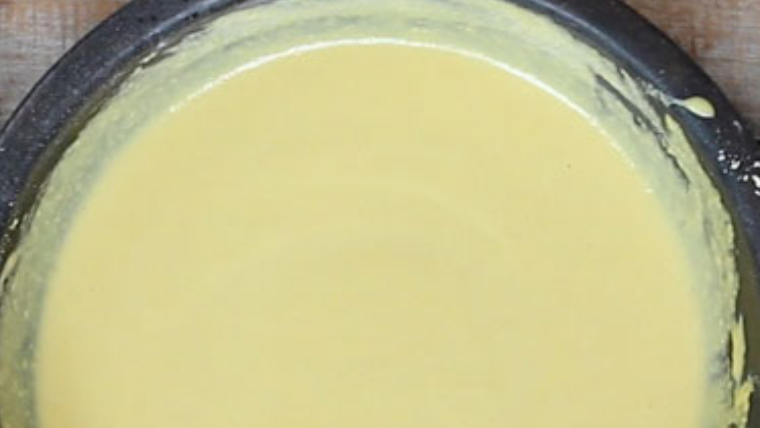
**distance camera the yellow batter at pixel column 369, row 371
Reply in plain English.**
25.6 inches.

